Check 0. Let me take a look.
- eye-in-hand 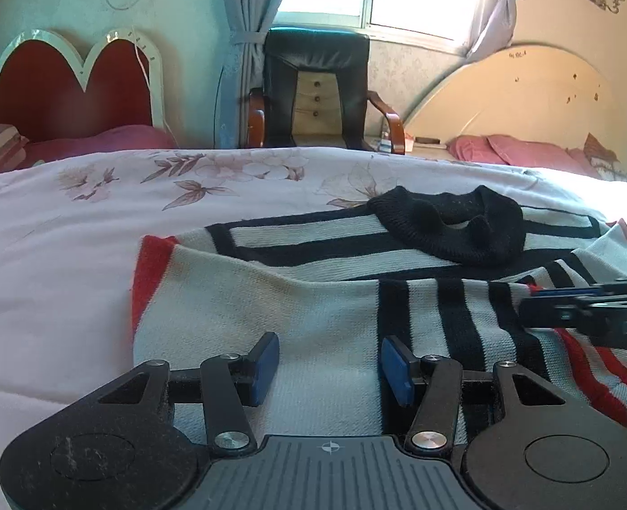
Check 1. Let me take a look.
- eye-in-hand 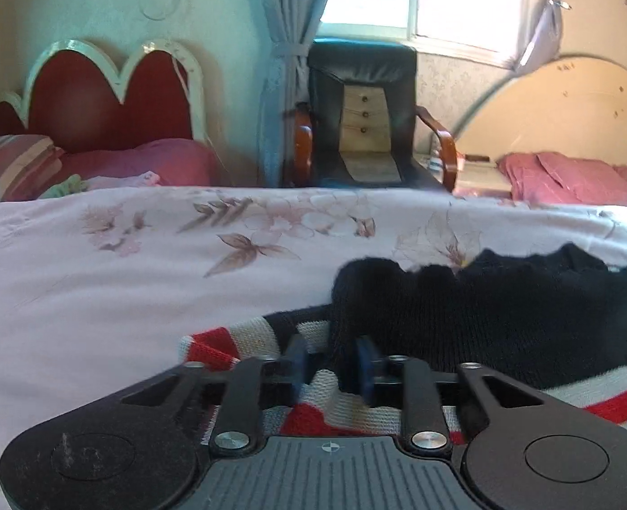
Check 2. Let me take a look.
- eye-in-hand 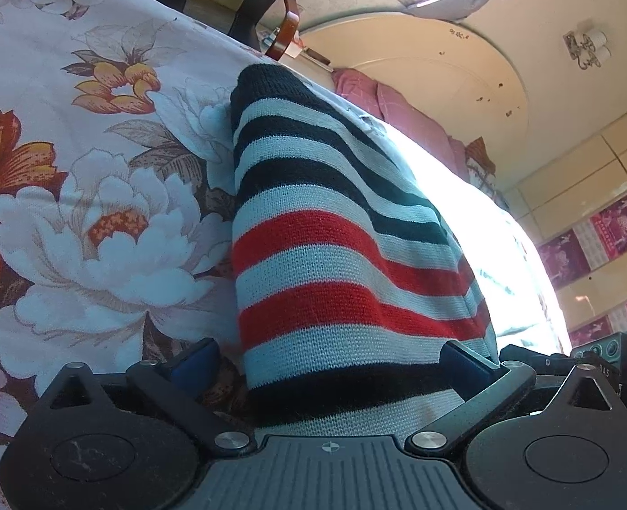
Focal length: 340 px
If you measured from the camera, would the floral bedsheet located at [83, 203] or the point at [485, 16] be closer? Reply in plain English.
The floral bedsheet located at [83, 203], I think.
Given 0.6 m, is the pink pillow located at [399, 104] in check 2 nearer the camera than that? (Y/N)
N.
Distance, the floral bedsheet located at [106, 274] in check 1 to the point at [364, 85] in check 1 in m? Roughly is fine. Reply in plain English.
Roughly 1.26 m in a straight line.
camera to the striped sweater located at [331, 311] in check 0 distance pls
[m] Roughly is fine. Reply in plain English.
The camera is 0.17 m from the striped sweater located at [331, 311] in check 0.
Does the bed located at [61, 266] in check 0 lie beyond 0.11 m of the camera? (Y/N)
Y.
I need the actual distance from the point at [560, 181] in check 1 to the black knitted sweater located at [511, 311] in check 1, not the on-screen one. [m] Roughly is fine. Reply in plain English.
Looks like 1.57 m.
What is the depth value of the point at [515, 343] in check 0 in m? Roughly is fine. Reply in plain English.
I'd estimate 0.15 m.
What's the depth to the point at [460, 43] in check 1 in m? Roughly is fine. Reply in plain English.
About 1.21 m.
